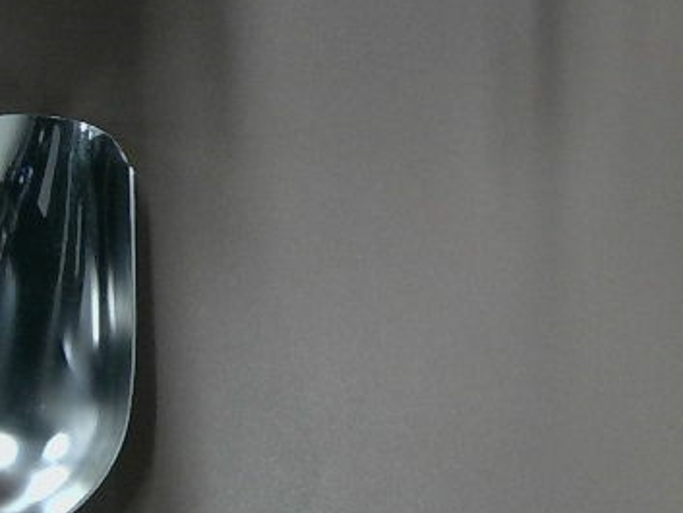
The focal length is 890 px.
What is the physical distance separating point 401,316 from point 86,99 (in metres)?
0.143

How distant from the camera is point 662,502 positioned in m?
0.349

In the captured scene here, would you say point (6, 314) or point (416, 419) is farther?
point (416, 419)

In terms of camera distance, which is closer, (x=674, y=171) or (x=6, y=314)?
(x=6, y=314)

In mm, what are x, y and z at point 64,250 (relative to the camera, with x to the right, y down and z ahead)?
(-99, -2, 317)

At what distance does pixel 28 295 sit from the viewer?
313mm

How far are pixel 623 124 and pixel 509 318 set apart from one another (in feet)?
0.274

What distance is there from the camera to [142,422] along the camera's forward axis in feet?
1.123

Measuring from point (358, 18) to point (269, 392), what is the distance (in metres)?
0.144

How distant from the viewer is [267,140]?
332 millimetres

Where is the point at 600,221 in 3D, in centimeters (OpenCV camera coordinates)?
(9.7, -1.3, 33.8)

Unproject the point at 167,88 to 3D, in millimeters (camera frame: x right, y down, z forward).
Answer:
(-64, -62, 330)

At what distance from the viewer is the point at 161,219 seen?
0.335 meters

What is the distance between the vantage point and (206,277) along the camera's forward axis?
33.7 centimetres

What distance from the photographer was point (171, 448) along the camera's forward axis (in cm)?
34.3

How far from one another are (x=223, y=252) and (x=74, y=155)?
64 millimetres

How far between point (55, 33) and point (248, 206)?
0.095m

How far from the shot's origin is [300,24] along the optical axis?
328mm

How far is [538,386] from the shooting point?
1.128ft
